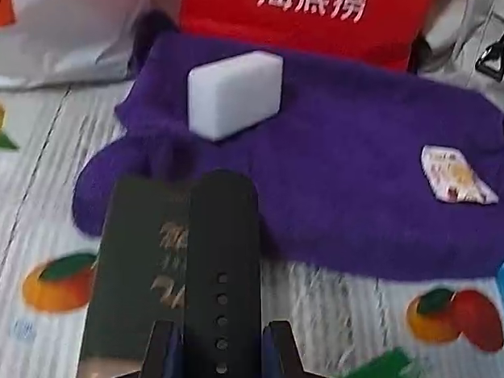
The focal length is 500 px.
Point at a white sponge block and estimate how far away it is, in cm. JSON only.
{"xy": [234, 95], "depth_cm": 36.1}
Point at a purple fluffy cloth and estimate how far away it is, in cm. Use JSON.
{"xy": [331, 167], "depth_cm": 38.9}
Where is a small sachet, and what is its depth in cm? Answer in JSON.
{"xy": [456, 176], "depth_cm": 39.7}
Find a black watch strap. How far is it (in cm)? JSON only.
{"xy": [218, 296], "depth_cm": 12.7}
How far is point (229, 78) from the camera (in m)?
0.356
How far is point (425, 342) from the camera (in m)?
0.298
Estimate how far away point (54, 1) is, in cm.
32.1
